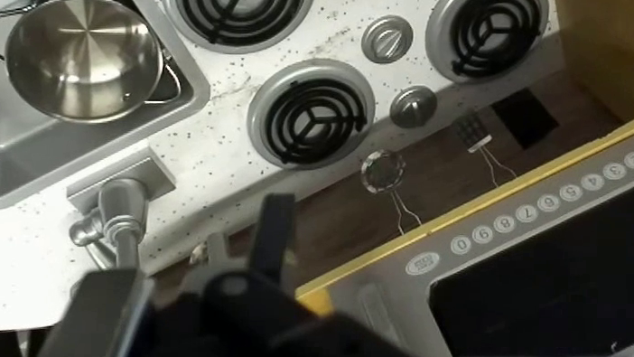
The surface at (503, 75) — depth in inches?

Approximately 28 inches.

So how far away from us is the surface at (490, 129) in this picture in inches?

Approximately 29 inches.

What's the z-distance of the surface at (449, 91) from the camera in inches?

Approximately 28 inches.

